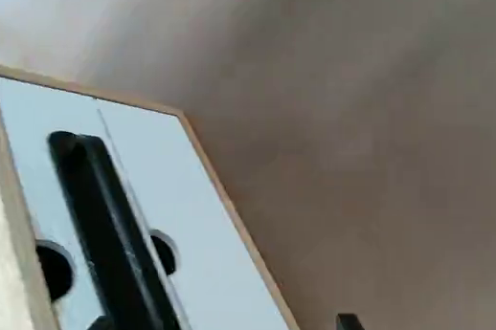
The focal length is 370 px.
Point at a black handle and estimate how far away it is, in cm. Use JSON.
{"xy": [116, 263], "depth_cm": 21.7}
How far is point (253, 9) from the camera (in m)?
0.37
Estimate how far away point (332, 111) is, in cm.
31.6
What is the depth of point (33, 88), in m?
0.29
